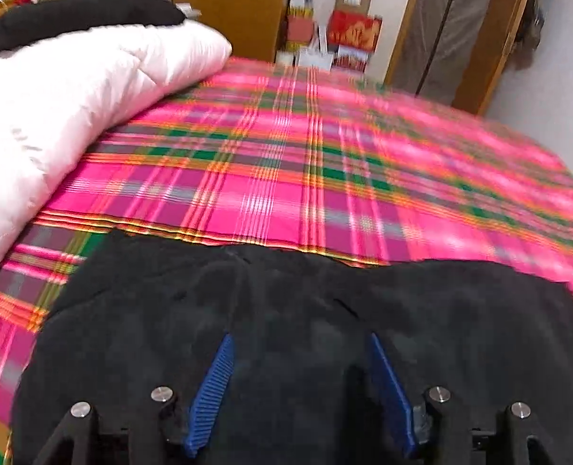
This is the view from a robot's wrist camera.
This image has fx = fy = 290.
Camera distance of the spot at pixel x=355, y=96? Give it in cm. Tell me briefly.
It's 76.6 centimetres away.
Is the distance from the camera to the spot at pixel x=507, y=166 greater than the distance to the spot at pixel x=147, y=87? (Y/N)
Y
How far does the camera sit from the spot at pixel x=192, y=125? Give it in cm. Tell me briefly.
51.4 centimetres, roughly.
Checking: how far is the spot at pixel x=481, y=184 from my camera right now? Give it in cm. Tell me briefly.
Around 52.7 centimetres.
depth of the spot at pixel x=207, y=54
Give it in cm. Tell me briefly.
64.2 centimetres or so.
What's the 3D distance the spot at pixel x=147, y=87 to the spot at pixel x=355, y=96? Give it in cm. Tell me briefly.
Just about 55.8 centimetres.
At what distance from the camera does the spot at pixel x=473, y=56 appear? Give it in cm. Tell me briefly.
It's roughly 201.9 centimetres from the lens.
